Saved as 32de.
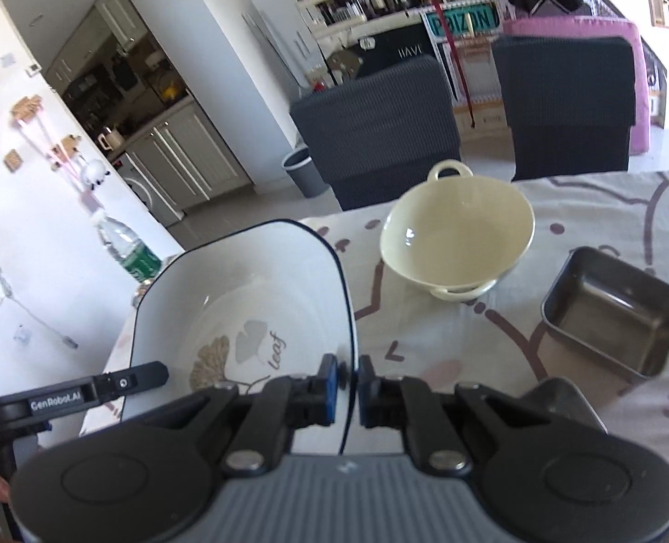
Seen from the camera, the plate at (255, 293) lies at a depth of 19.4 cm.
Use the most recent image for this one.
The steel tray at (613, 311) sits 27.0 cm from the camera.
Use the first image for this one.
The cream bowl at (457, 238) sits 41.9 cm from the camera.
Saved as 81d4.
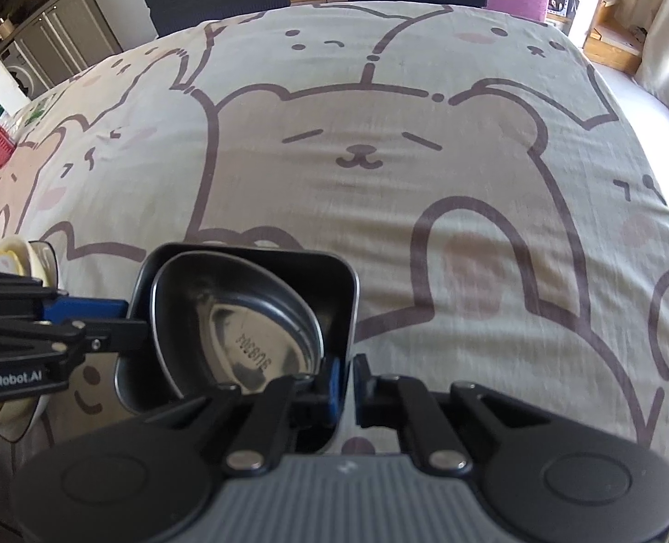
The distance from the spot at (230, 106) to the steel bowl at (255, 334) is 25.5 cm.
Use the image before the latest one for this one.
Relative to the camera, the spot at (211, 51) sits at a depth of 165.7 cm.
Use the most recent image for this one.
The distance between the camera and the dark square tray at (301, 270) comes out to 16.3 cm.
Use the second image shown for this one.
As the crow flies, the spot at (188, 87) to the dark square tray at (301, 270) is 33.0 cm.
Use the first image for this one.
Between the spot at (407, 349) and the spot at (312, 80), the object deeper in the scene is the spot at (312, 80).
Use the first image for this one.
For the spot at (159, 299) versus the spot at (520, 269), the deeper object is the spot at (520, 269).
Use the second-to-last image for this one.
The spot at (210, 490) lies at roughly 4.6 cm from the camera.
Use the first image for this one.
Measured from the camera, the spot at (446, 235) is 43.1 cm away.
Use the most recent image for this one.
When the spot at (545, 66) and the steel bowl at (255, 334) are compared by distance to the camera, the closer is the steel bowl at (255, 334).
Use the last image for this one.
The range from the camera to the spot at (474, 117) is 27.0 cm.
